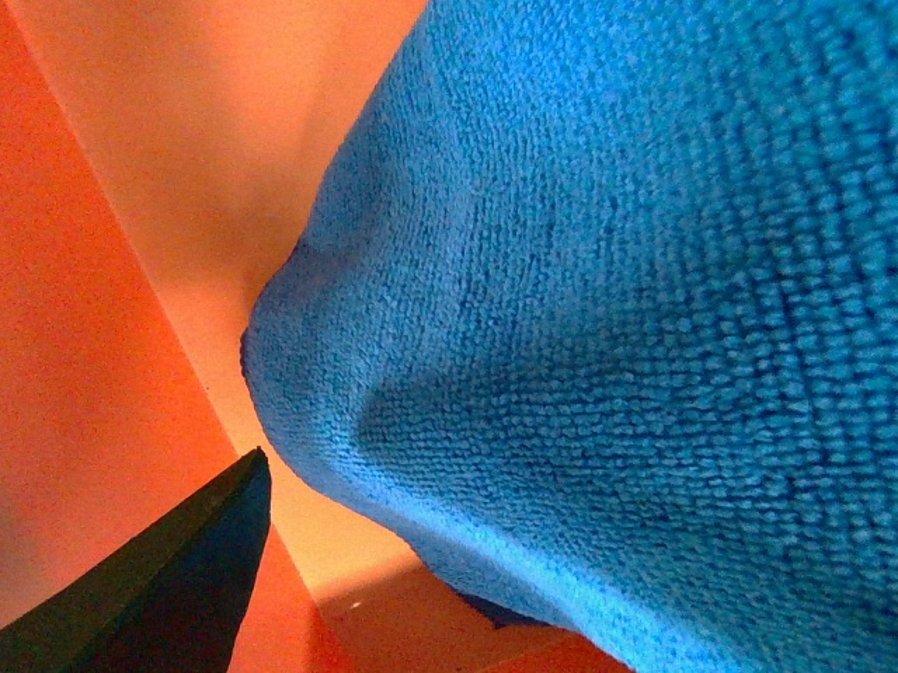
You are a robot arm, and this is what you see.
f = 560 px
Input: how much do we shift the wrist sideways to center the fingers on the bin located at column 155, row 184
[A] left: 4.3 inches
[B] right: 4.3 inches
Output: A
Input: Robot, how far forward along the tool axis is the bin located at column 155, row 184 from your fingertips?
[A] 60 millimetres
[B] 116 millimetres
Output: B
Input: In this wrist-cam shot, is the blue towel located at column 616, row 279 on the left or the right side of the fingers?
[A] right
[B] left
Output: A
